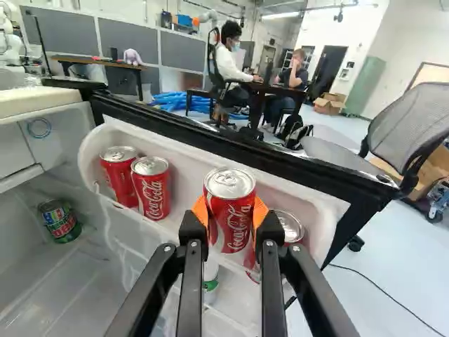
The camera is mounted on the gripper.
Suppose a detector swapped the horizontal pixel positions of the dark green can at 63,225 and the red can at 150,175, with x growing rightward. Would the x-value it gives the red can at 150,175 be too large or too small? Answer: too small
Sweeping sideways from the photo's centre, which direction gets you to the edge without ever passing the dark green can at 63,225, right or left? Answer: right
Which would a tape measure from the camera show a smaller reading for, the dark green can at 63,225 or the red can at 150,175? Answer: the red can
